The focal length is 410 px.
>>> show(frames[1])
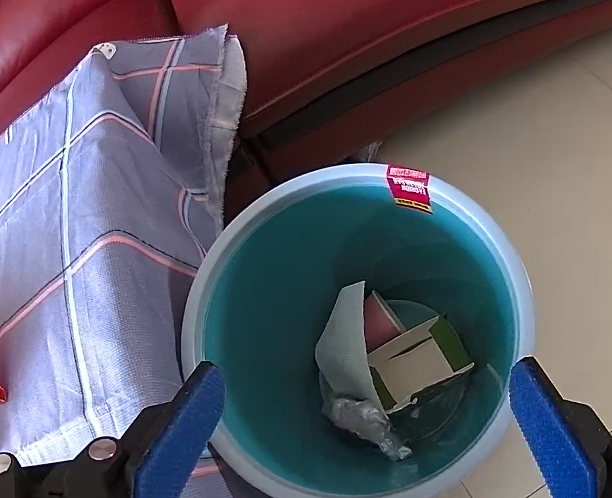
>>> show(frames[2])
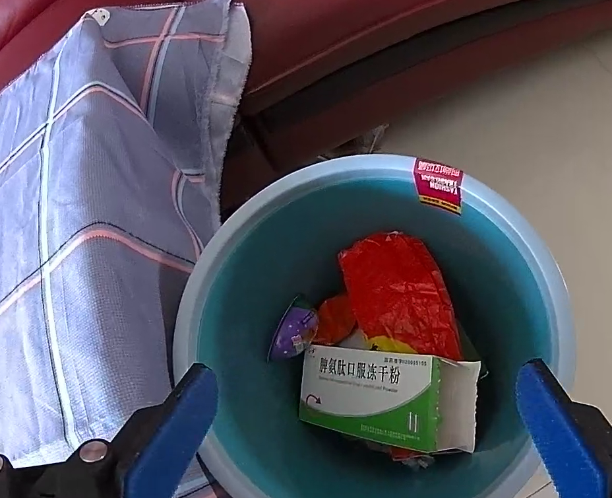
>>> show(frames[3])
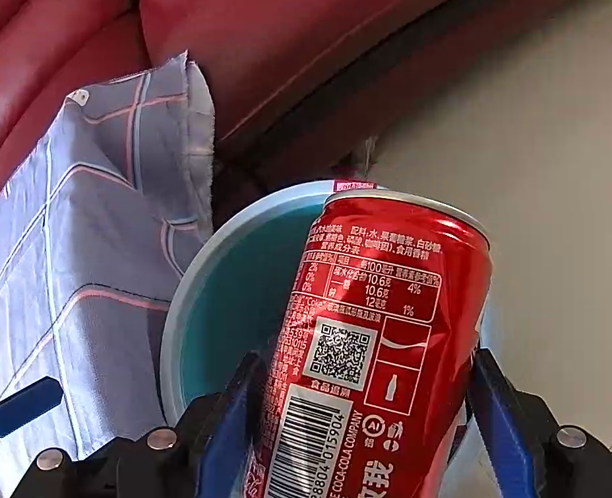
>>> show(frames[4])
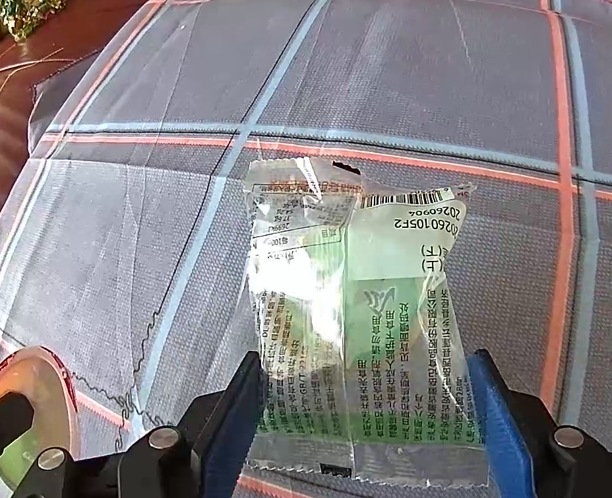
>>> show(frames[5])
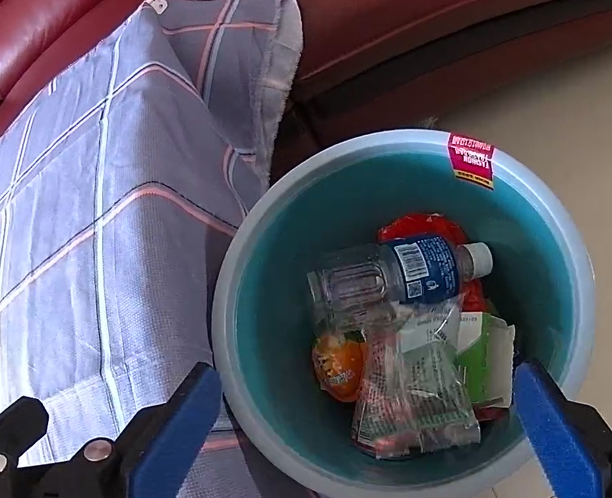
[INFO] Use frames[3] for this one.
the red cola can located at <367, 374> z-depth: 0.089m.
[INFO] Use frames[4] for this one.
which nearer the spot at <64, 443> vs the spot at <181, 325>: The spot at <64, 443>.
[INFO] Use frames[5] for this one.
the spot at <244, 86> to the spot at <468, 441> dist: 0.414m.
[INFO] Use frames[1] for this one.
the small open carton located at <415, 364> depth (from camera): 0.363m.
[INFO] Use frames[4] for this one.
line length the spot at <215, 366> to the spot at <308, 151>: 0.109m.
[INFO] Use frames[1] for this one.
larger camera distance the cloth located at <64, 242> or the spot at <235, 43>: The spot at <235, 43>.
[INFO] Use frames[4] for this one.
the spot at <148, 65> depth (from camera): 0.275m.
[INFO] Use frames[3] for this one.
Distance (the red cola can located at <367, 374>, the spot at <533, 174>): 0.672m.
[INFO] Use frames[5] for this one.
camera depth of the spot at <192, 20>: 0.436m.
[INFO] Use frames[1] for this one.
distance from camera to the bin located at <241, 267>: 0.312m.
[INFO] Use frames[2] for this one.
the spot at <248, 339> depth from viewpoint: 0.305m.
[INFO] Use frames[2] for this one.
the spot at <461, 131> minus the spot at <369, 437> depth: 0.426m.
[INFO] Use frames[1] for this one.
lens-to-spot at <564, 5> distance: 0.527m.
